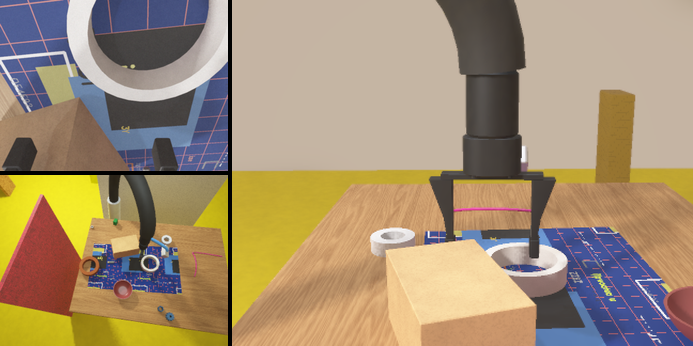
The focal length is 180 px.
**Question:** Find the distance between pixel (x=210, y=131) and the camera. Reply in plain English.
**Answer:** Pixel (x=210, y=131) sits about 0.194 m away.

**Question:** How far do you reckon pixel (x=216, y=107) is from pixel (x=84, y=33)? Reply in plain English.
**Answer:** Best guess: 0.145 m.

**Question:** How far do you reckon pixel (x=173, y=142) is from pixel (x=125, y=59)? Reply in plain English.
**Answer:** Approximately 0.128 m.

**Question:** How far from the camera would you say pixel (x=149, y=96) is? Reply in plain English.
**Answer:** I'd say 0.127 m.

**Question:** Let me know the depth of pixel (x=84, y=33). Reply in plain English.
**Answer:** 0.097 m, roughly.

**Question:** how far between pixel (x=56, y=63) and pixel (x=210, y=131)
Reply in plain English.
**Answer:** roughly 0.175 m

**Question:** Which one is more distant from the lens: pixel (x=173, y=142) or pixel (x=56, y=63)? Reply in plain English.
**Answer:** It would be pixel (x=173, y=142).

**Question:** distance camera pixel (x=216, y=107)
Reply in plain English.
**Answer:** Close to 0.170 m.

